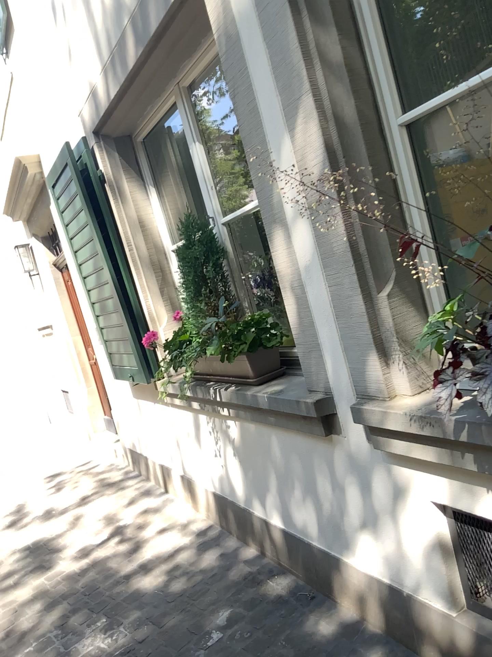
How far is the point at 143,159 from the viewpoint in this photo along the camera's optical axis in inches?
128

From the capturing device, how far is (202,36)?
2186 millimetres

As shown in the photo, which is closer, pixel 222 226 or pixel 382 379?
pixel 382 379

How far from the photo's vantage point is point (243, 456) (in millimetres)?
2625

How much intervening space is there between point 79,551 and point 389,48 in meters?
3.20

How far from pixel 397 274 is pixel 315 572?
4.50 feet

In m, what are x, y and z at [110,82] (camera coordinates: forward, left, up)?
(2.76, 0.69, 1.23)

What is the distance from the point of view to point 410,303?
62.9 inches

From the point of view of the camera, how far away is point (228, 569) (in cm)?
267

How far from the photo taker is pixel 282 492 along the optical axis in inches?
93.8

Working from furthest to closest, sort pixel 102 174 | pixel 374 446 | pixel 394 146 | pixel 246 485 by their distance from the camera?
pixel 102 174 → pixel 246 485 → pixel 374 446 → pixel 394 146

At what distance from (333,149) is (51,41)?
269 centimetres

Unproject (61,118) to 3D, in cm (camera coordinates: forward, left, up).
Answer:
(364, 124, 139)

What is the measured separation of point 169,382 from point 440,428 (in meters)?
1.54

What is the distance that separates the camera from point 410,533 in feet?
5.54

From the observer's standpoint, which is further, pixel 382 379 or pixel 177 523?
pixel 177 523

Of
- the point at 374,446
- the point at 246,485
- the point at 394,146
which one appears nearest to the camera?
the point at 394,146

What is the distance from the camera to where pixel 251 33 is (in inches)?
66.4

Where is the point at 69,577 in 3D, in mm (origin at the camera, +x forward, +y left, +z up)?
(3109, 1010, -1424)

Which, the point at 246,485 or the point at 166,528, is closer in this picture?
the point at 246,485

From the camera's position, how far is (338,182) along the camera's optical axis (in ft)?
4.12

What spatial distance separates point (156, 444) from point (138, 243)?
1.47m

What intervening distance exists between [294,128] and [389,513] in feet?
4.04
